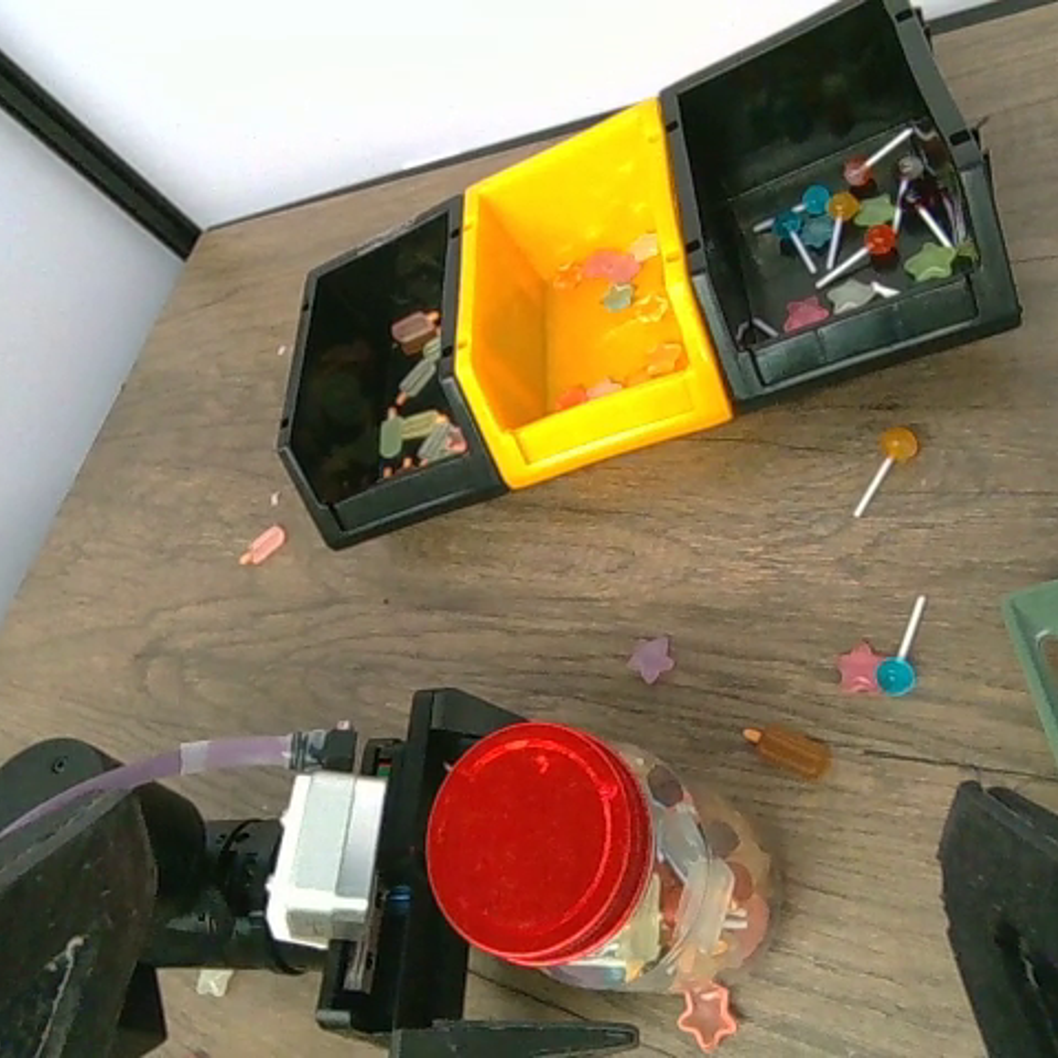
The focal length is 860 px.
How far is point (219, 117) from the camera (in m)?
0.75
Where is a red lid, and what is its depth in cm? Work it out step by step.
Position in the image: (541, 816)
Endpoints: (540, 724), (540, 964)
Apparent size = 964 − 724 = 240 px
Actual size ≈ 6.2 cm
Depth = focal length × actual size ÷ apparent size = 860 × 6.2 ÷ 240 = 22.2 cm
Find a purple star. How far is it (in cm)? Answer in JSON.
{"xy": [653, 660], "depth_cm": 38.9}
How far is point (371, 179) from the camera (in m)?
0.77
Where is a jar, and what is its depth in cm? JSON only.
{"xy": [580, 865], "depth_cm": 22.6}
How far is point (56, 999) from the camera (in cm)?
8.1
